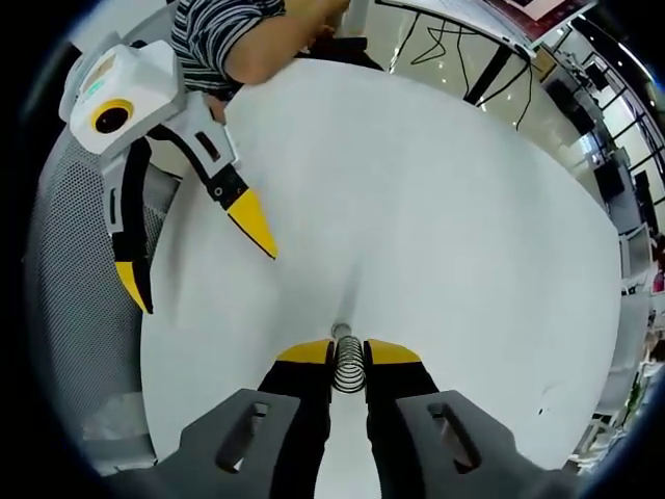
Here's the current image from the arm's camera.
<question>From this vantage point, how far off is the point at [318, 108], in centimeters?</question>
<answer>approx. 23.6 centimeters</answer>
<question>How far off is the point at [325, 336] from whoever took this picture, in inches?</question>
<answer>approx. 7.0 inches</answer>
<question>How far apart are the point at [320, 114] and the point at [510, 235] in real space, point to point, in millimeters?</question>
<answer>approx. 279 millimeters</answer>
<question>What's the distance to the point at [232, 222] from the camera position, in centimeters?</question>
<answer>approx. 19.6 centimeters</answer>
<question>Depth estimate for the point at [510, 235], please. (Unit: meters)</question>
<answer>approx. 0.216 meters</answer>
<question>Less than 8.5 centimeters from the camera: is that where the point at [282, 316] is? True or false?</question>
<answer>false</answer>
